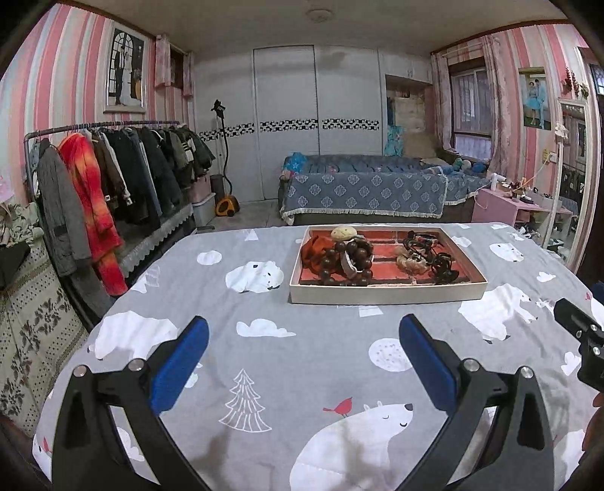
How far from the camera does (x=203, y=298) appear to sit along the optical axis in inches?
14.35

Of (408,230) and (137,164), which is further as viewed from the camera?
(137,164)

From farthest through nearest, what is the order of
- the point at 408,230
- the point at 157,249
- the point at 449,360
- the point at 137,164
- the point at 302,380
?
the point at 157,249 → the point at 137,164 → the point at 408,230 → the point at 302,380 → the point at 449,360

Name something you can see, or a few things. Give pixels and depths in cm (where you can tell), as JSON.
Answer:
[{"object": "bed", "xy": [362, 189], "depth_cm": 161.2}, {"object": "clothes rack", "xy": [113, 181], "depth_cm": 96.9}, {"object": "dark wooden bead bracelet", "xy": [349, 261]}, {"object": "cloth-covered table", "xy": [264, 378], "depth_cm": 23.4}, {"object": "shallow cream tray", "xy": [389, 295], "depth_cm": 32.2}]

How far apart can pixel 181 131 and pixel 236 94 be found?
149.3 cm

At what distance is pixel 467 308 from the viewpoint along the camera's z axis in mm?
293

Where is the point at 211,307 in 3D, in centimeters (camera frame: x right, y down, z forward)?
(-14.6, 9.6, 34.6)

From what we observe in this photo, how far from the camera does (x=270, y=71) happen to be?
2.74 m

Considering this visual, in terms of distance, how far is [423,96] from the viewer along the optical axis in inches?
117.83

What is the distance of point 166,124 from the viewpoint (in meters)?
1.90

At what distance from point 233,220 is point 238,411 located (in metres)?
2.96

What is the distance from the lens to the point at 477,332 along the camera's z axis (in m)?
0.24

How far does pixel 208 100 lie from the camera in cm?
287.7

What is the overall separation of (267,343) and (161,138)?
1937 mm

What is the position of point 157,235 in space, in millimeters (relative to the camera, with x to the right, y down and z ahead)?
(-1244, -102, 1730)

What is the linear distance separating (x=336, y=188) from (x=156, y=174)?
1380 mm

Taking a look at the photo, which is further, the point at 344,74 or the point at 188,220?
the point at 344,74

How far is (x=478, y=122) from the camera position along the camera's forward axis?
218.7 centimetres
